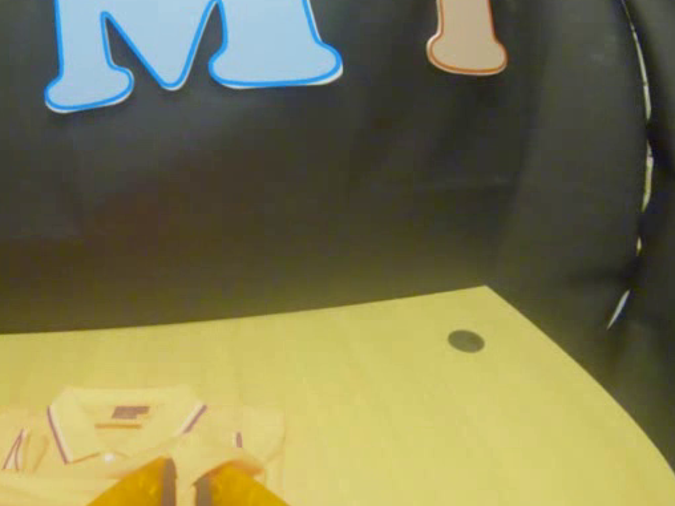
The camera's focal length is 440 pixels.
(1) Depth reading at pixel (455, 168) in centimeters?
Solution: about 59.5 cm
(2) Determine whether pixel (405, 388) is positioned at a distance of less than 27 cm from the camera. True or false?
Solution: false
(3) What's the depth to the table @ (498, 480) in centimeters?
Solution: about 35.0 cm
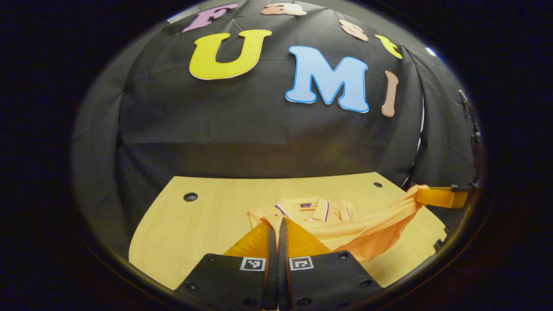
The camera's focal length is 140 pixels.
(4) Depth reading at pixel (195, 190) in centimeters?
Solution: about 47.2 cm
(5) Determine whether the wooden table @ (194, 229) is positioned at a distance of less than 20 cm from the camera. True or false?
Solution: false
(6) What's the depth to pixel (266, 170) in centimeters?
Solution: about 59.4 cm
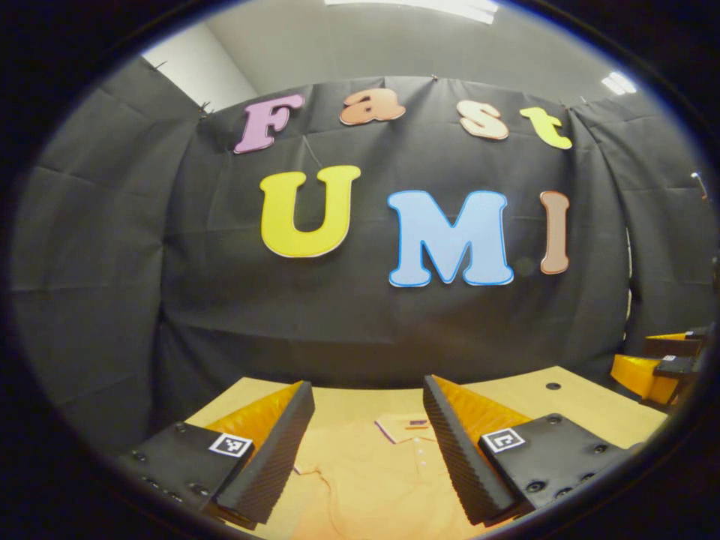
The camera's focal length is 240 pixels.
(7) Depth reading at pixel (301, 256) in centimeters?
Solution: about 73.6 cm
(8) Determine whether pixel (340, 130) is positioned at a distance of less than 54 cm from the camera. True or false?
Solution: false
(9) What's the depth to pixel (253, 372) in centimeters?
Solution: about 71.5 cm
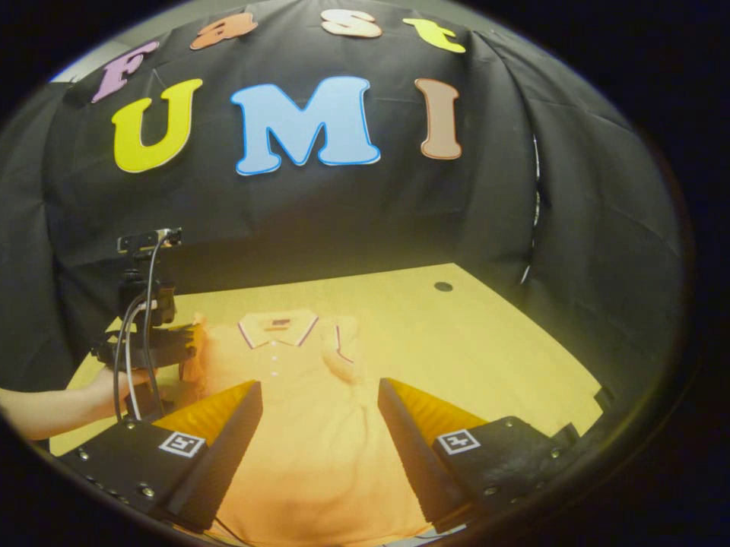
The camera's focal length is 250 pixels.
(10) Depth reading at the orange polo shirt @ (303, 425) in centimeters?
Solution: about 27.5 cm
(11) Determine whether pixel (453, 289) is positioned at a distance of less than 40 cm from the camera. True or false?
Solution: false
(12) What's the depth to pixel (115, 268) in centimeters?
Solution: about 42.6 cm
